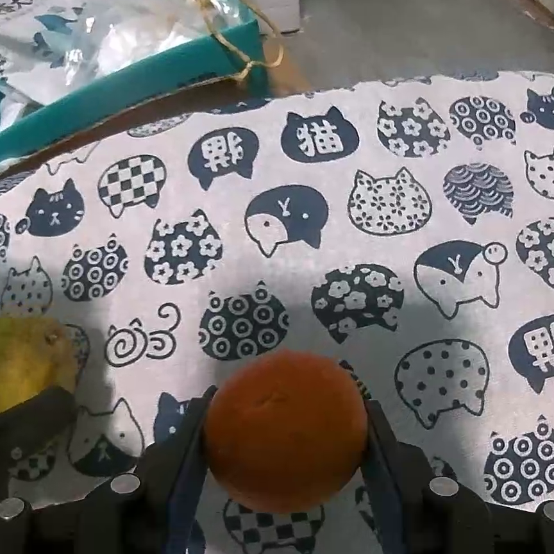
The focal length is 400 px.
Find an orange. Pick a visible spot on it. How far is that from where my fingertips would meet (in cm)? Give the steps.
Where the fingertips would meet: at (285, 421), depth ≈ 12.9 cm
Orange: at (286, 425), depth ≈ 9.0 cm
Forward = object depth - fingertip depth = 9.0 - 12.9 = -3.9 cm
Right of the fingertips ≈ 0.0 cm
Down from the fingertips ≈ -1.0 cm
Straight-line distance = √(forward² + right² + down²) = √((-3.9)² + 0.0² + (-1.0)²) = 4.0 cm
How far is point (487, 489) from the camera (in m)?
0.13
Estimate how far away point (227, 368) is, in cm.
17.2
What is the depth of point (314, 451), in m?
0.09
